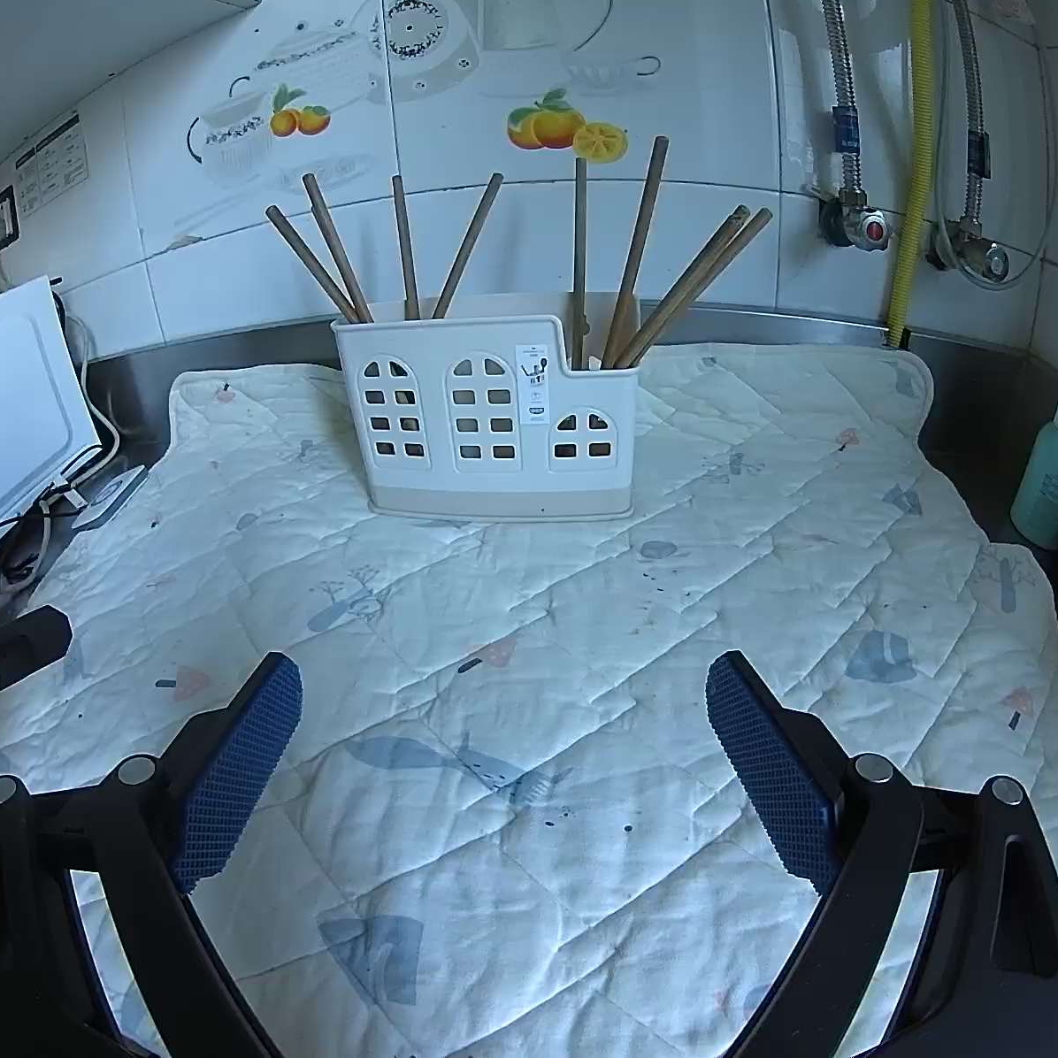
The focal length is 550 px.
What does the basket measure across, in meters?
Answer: 0.187 m
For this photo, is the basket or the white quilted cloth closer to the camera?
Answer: The white quilted cloth
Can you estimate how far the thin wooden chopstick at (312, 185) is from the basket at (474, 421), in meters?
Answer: 0.184 m
